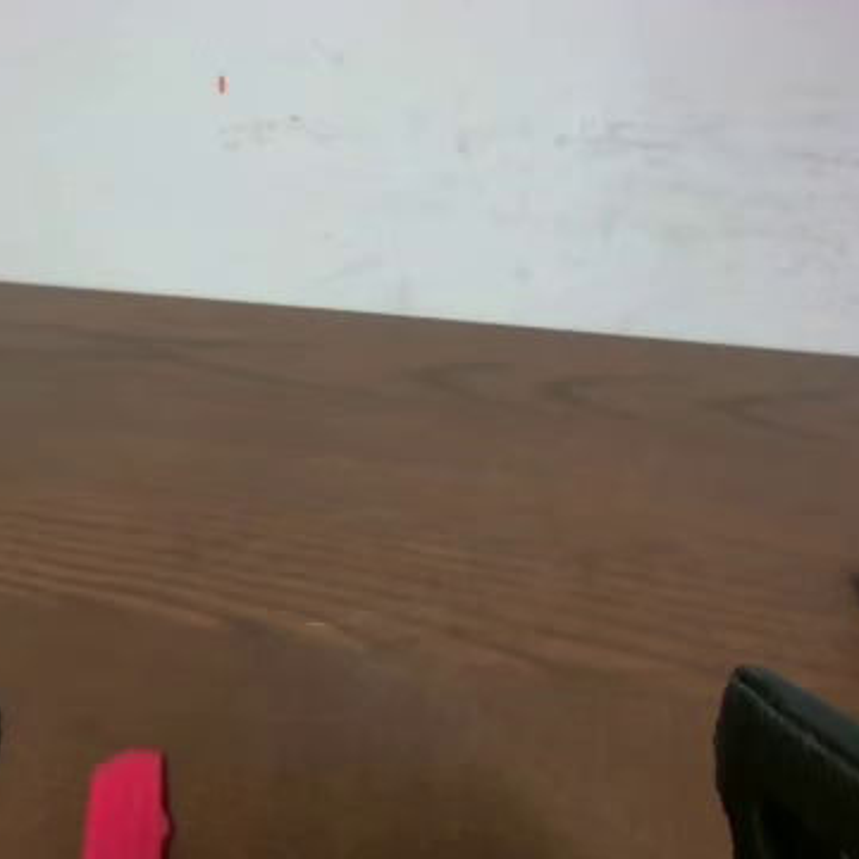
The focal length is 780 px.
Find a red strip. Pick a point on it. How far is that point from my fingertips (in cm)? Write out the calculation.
Where the fingertips would meet: pixel (342, 705), depth ≈ 9.5 cm
Red strip: pixel (130, 822), depth ≈ 24.7 cm
Ahead = object depth - fingertip depth = 24.7 - 9.5 = 15.2 cm
Right of the fingertips ≈ -7.0 cm
Down from the fingertips ≈ 9.2 cm
Distance = √(ahead² + right² + down²) = √(15.2² + (-7.0)² + 9.2²) = 19.1 cm
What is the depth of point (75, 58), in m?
0.565
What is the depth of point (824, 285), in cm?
54.7
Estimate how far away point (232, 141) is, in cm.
57.3
